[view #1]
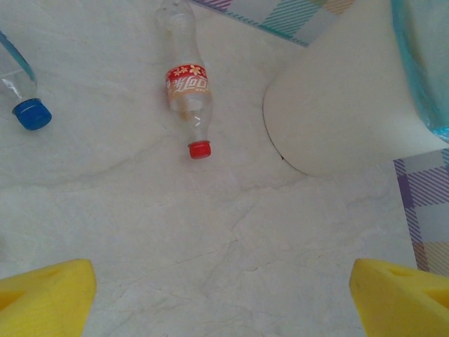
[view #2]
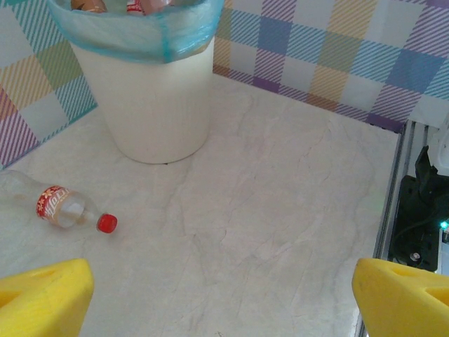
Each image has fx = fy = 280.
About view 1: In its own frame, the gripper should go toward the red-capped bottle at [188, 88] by 4.4 centimetres left and 0.7 centimetres up.
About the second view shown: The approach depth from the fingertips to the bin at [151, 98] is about 38.8 centimetres.
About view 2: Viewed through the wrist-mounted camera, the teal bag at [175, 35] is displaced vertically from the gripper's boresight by 7.3 centimetres up.
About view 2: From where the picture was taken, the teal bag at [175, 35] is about 37.5 centimetres away.
